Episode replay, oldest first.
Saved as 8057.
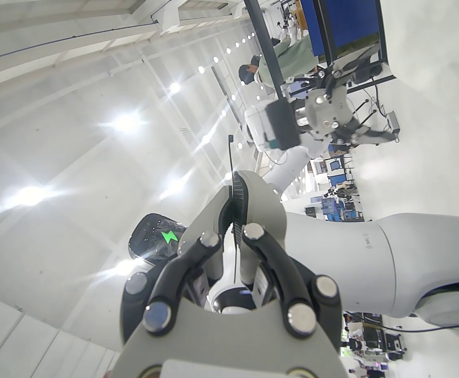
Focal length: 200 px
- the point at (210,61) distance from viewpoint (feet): 17.6
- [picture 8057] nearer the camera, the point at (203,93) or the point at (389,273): point at (389,273)
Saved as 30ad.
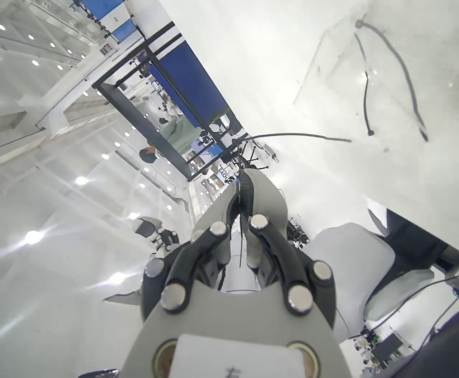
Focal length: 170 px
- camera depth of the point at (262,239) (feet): 0.3
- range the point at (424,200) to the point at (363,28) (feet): 0.6
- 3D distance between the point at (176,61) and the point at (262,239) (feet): 5.0
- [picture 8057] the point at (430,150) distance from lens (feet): 5.2
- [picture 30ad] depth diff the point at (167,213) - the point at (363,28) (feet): 17.4
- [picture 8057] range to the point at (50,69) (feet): 8.3
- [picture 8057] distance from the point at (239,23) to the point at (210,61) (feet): 7.9
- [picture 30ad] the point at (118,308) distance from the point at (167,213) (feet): 9.6
